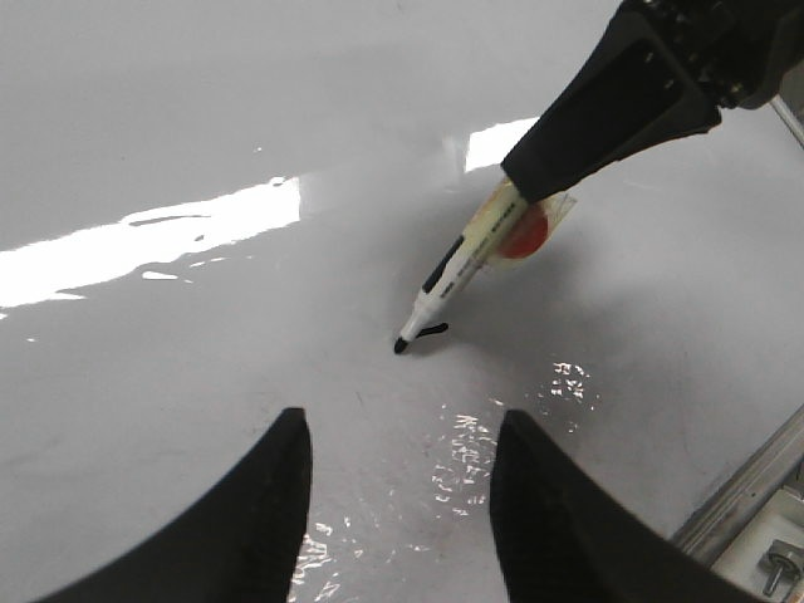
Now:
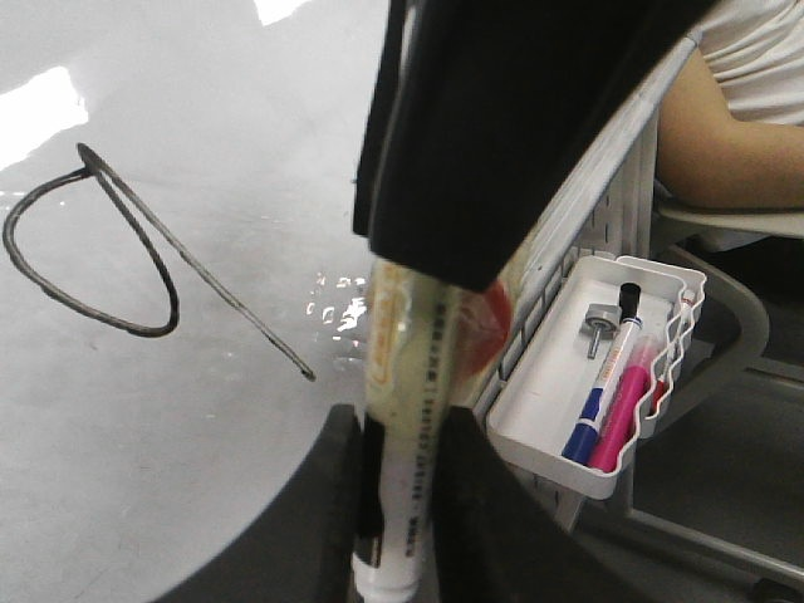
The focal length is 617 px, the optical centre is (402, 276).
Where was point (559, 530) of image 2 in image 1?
on the gripper
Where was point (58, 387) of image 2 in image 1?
[408, 480]
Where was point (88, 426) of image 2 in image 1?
[421, 515]
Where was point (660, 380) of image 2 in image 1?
out of view
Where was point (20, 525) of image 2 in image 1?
[376, 572]
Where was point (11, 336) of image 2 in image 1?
[388, 434]
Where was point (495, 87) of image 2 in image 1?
moved
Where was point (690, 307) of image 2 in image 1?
out of view
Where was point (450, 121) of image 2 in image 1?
moved
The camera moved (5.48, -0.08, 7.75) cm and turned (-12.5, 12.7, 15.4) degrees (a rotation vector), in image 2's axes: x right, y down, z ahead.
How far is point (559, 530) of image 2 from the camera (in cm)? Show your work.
Same point in image 1: it moves with the camera, so can't triangulate
Depth by eye ≈ 7.6 cm
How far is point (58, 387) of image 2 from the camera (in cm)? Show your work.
Same point in image 1: (408, 480)
Lens distortion: small
Without the rotation = (408, 480) rotated by (12.5, -12.7, -15.4) degrees = (308, 351)
Shift in x = 308 − 58 = 250 px
Pixels from centre = 308 − 402 = -94 px
Depth = (focal length × move right − pixels from centre × move ahead) ÷ shift = (617 × 5.48 − (-94) × 7.75) ÷ 250 = (3381.16 − (-728.5)) ÷ 250 = 4109.66 ÷ 250 = 16.4 cm
